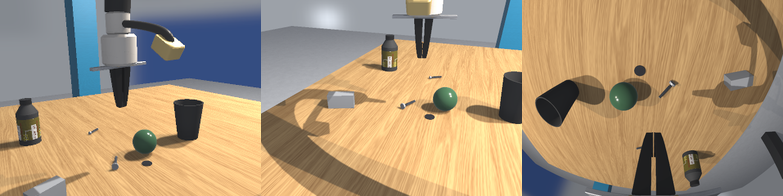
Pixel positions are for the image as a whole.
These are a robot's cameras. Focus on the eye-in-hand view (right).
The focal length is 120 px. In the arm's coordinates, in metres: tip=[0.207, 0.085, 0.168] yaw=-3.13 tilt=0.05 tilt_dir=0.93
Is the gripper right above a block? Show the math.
Block: at (738, 80)
Spot straight below the gripper: (655, 89)
Offset right in the picture: about 0.167 m
Offset up in the picture: about 0.046 m
Picture right, in the arm's axes = (cos(yaw), sin(yaw)) = (cos(-3.13), sin(-3.13)) = (-1.000, -0.012)
Picture up, in the arm's axes = (-sin(yaw), cos(yaw)) = (0.012, -1.000)
Move = offset right * picture right + offset up * picture up = 0.167 * (-1.000, -0.012) + 0.046 * (0.012, -1.000) = (-0.166, -0.048) m
New position = tip + move = (0.207, 0.085) + (-0.166, -0.048) = (0.041, 0.037) m
Length of the move = sqrt((-0.166)^2 + (-0.048)^2) = 0.173 m
Lined up (within 0.02 m)? 0.173 >= 0.02, so no
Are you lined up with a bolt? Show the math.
Bolt: at (667, 88)
Spot straight below the gripper: (655, 89)
Offset right in the picture: about 0.026 m
Offset up in the picture: about 0.008 m
Picture right, in the arm's axes = (cos(yaw), sin(yaw)) = (cos(-3.13), sin(-3.13)) = (-1.000, -0.012)
Picture up, in the arm's axes = (-sin(yaw), cos(yaw)) = (0.012, -1.000)
Move = offset right * picture right + offset up * picture up = 0.026 * (-1.000, -0.012) + 0.008 * (0.012, -1.000) = (-0.026, -0.008) m
New position = tip + move = (0.207, 0.085) + (-0.026, -0.008) = (0.181, 0.077) m
Length of the move = sqrt((-0.026)^2 + (-0.008)^2) = 0.027 m
Lined up (within 0.02 m)? 0.027 >= 0.02, so no
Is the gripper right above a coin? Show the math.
Coin: at (639, 70)
Spot straight below the gripper: (655, 89)
Offset right in the picture: about -0.031 m
Offset up in the picture: about 0.042 m
Picture right, in the arm's axes = (cos(yaw), sin(yaw)) = (cos(-3.13), sin(-3.13)) = (-1.000, -0.012)
Picture up, in the arm's axes = (-sin(yaw), cos(yaw)) = (0.012, -1.000)
Move = offset right * picture right + offset up * picture up = -0.031 * (-1.000, -0.012) + 0.042 * (0.012, -1.000) = (0.032, -0.042) m
New position = tip + move = (0.207, 0.085) + (0.032, -0.042) = (0.239, 0.043) m
Length of the move = sqrt(0.032^2 + (-0.042)^2) = 0.053 m
Lined up (within 0.02 m)? 0.053 >= 0.02, so no
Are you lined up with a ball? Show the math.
Ball: at (623, 96)
Spot straight below the gripper: (655, 89)
Offset right in the picture: about -0.055 m
Offset up in the picture: about 0.014 m (measured parallel to the ground, though from here the point appears below the landing spot)
Picture right, in the arm's axes = (cos(yaw), sin(yaw)) = (cos(-3.13), sin(-3.13)) = (-1.000, -0.012)
Picture up, in the arm's axes = (-sin(yaw), cos(yaw)) = (0.012, -1.000)
Move = offset right * picture right + offset up * picture up = -0.055 * (-1.000, -0.012) + 0.014 * (0.012, -1.000) = (0.055, -0.013) m
New position = tip + move = (0.207, 0.085) + (0.055, -0.013) = (0.262, 0.072) m
Length of the move = sqrt(0.055^2 + (-0.013)^2) = 0.057 m
Lined up (within 0.02 m)? 0.057 >= 0.02, so no
